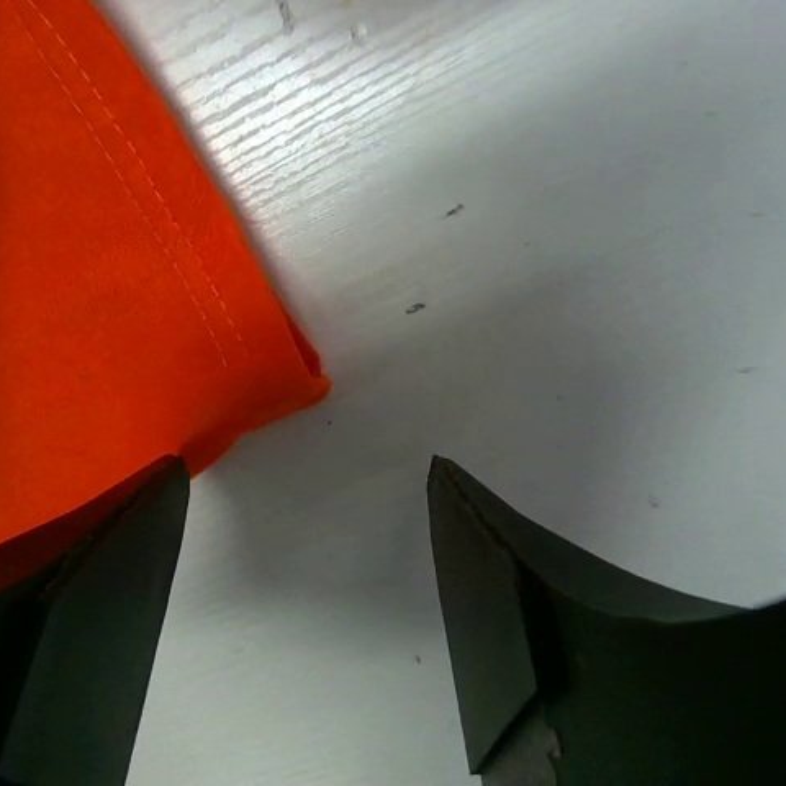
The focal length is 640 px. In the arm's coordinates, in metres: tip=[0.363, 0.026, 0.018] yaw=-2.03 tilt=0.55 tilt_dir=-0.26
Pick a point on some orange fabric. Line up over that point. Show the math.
Orange fabric: at (48, 315)
Going straight down, the gripper lands at: (312, 459)
Gap right in the picture ≈ -0.062 m
Gap up in the picture ≈ 0.034 m
Picture right, in the arm's axes = (cos(yaw), sin(yaw)) = (cos(-2.03), sin(-2.03)) = (-0.443, -0.896)
Picture up, in the arm's axes = (-sin(yaw), cos(yaw)) = (0.896, -0.443)
Move = gap right × picture right + gap up × picture up = -0.062 × (-0.443, -0.896) + 0.034 × (0.896, -0.443) = (0.058, 0.040) m
Goal = tip + move = (0.363, 0.026) + (0.058, 0.040) = (0.421, 0.066) m
Distance to move = √(0.058² + 0.040²) = 0.070 m
Lined up before the move (within 0.02 m)? 0.070 ≥ 0.02, so no
